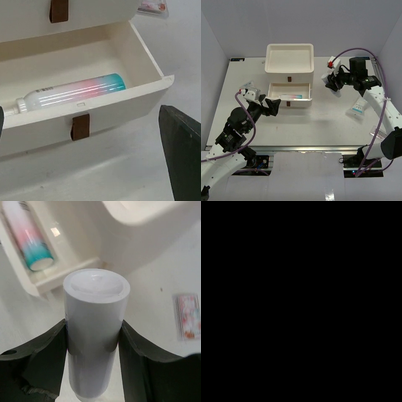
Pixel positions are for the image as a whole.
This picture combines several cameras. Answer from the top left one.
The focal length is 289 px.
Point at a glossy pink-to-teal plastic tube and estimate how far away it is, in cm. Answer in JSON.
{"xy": [73, 93], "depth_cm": 35.4}
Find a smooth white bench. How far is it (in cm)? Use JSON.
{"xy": [140, 193], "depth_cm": 42.2}
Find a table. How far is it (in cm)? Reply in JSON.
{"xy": [117, 193], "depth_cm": 41.5}
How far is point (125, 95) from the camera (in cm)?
33.7
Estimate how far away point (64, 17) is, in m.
0.339
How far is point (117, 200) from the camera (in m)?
0.410
